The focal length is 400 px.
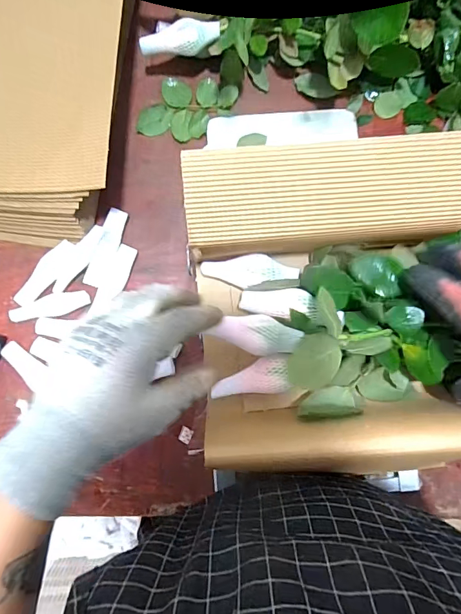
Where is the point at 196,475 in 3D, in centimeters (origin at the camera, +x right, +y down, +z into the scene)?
(-3.7, 18.2, 43.7)

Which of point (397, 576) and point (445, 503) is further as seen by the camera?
point (445, 503)

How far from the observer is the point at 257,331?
30.9 cm

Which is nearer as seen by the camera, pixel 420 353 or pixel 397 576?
pixel 397 576

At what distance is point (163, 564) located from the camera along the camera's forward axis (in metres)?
0.223

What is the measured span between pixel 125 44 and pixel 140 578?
0.544 m

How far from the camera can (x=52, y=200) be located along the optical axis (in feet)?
1.295

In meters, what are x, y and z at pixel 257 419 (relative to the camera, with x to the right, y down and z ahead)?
(0.023, 0.094, 0.337)

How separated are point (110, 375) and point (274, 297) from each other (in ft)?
0.503

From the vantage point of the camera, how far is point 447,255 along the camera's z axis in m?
0.304

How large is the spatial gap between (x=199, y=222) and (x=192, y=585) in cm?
21.8

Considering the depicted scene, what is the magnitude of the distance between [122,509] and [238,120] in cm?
46.0

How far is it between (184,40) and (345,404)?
0.401m

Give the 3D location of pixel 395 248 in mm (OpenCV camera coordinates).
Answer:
(137, -49, 337)

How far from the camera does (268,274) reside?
340mm

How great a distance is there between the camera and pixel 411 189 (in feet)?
1.002

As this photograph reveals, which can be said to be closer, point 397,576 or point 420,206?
point 397,576

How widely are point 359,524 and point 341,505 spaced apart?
0.020 m

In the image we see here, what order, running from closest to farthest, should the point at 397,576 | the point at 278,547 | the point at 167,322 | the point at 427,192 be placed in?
the point at 397,576, the point at 278,547, the point at 167,322, the point at 427,192

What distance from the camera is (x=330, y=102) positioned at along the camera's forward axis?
19.26 inches

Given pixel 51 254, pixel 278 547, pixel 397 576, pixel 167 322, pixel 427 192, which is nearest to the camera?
pixel 397 576

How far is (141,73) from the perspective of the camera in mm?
491

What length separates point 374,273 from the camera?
33.6 centimetres
